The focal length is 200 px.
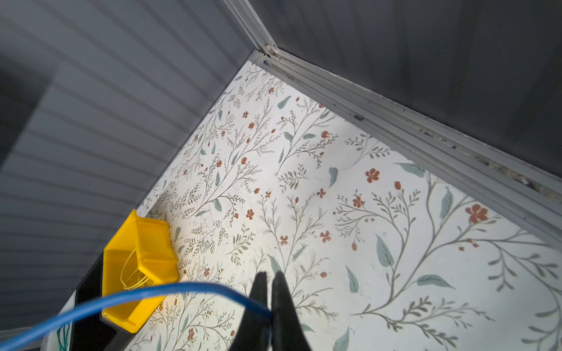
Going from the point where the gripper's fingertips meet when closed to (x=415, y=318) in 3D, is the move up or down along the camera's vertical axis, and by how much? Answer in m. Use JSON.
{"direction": "down", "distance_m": 0.079}

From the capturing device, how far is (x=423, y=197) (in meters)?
0.211

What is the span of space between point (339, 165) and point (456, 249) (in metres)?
0.143

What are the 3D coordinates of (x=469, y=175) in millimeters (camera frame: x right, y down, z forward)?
(205, 5, 203)

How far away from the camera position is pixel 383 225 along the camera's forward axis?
224 millimetres

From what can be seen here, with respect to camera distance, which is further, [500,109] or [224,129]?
[224,129]

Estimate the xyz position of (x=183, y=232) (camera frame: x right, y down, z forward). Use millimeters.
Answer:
(-188, 124, 425)

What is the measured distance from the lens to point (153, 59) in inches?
17.62

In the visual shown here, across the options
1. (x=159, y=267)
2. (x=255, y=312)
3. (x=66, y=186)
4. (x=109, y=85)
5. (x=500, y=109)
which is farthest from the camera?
(x=66, y=186)

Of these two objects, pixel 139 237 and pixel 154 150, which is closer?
pixel 139 237

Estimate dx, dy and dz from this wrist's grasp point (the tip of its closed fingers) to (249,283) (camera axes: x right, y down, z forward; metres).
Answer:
(-0.031, 0.108, 0.202)

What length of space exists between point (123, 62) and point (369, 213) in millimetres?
545

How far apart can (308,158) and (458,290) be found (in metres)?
0.210

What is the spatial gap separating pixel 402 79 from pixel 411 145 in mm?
80

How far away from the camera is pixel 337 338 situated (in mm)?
214

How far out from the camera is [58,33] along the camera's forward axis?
0.356 m

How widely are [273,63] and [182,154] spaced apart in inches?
12.81

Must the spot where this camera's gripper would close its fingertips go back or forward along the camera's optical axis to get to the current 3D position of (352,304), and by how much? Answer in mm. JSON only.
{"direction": "forward", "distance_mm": 122}

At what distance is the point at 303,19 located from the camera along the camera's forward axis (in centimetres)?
32.1

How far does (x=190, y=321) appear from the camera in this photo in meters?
0.337

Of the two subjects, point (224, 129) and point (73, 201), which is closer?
point (224, 129)

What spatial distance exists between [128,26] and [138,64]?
66 mm

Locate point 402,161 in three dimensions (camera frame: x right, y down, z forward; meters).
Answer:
(0.157, -0.010, 0.234)

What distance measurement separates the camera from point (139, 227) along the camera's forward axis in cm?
39.7

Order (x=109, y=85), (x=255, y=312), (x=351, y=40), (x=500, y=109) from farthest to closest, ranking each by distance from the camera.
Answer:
1. (x=109, y=85)
2. (x=351, y=40)
3. (x=500, y=109)
4. (x=255, y=312)

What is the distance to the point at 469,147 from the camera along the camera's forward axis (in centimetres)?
22.8

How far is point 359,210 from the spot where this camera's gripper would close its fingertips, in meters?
0.185
